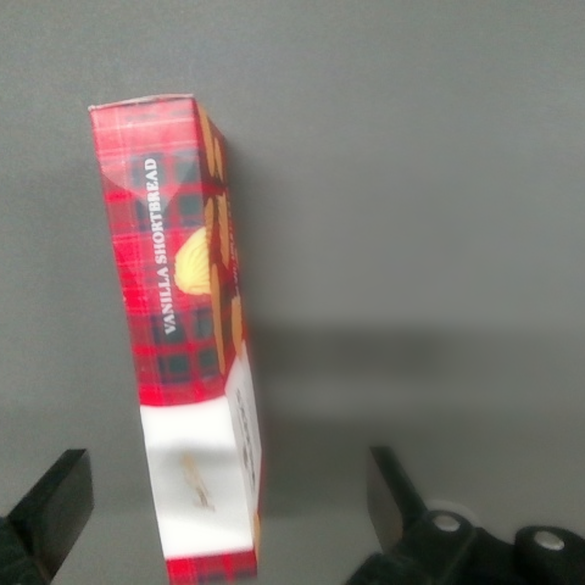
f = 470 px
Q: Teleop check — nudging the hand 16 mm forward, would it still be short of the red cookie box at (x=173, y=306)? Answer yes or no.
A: Yes.
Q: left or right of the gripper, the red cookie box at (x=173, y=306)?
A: Should be left.
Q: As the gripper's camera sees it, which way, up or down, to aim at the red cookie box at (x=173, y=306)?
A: Up, as the camera sees it.
